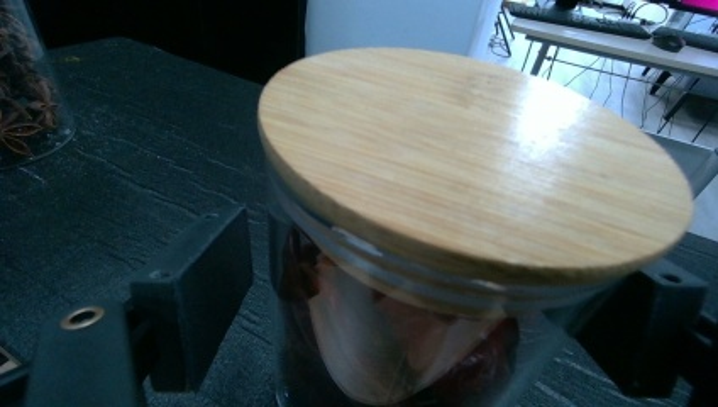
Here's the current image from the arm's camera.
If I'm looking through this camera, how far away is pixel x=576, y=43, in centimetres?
From the lens, pixel x=576, y=43 is about 104.4 cm away.

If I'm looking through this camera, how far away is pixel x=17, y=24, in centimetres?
The camera sees pixel x=17, y=24 at a depth of 17.0 cm.

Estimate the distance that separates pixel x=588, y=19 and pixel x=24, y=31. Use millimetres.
The vector from pixel x=588, y=19 to pixel x=24, y=31 has a length of 1398 mm.

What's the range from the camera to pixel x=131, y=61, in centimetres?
In this image, the depth of pixel x=131, y=61 is roughly 30.0 cm.

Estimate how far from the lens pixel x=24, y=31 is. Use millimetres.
The distance from the camera to pixel x=24, y=31 is 173 mm.

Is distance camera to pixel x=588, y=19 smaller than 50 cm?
No

